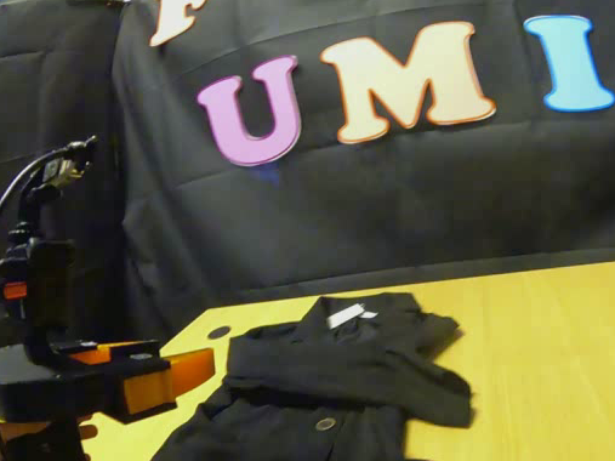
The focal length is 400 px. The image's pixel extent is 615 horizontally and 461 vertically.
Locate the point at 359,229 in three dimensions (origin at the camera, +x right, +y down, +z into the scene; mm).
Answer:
(123, -3, 947)

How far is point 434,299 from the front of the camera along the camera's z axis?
2.089ft

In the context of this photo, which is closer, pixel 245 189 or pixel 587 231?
pixel 587 231

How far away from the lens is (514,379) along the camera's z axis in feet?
1.16

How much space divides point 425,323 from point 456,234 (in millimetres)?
436

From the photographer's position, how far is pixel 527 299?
0.54 meters

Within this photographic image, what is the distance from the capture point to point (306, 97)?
931mm

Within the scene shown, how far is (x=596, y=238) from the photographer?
75.1cm

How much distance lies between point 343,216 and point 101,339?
2.402ft

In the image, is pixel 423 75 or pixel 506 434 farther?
pixel 423 75

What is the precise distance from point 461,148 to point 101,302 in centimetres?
99.5

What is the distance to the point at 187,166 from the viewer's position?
1.07 m

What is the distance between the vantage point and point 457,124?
821mm

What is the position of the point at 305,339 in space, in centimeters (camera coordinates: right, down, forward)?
(-0.6, 18.2, 58.4)

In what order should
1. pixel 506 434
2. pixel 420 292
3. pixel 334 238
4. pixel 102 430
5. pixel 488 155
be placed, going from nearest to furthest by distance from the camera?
1. pixel 506 434
2. pixel 102 430
3. pixel 420 292
4. pixel 488 155
5. pixel 334 238

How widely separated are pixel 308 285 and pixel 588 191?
72.7cm

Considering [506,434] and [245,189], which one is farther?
[245,189]

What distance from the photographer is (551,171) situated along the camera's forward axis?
763 mm

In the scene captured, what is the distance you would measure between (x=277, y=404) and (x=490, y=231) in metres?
0.66

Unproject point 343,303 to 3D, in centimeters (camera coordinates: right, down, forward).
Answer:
(6.4, 14.4, 68.8)

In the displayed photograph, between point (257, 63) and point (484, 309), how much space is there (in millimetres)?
856

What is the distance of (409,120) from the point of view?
858mm

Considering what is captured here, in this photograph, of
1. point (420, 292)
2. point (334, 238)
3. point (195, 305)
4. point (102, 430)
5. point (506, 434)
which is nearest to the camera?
point (506, 434)
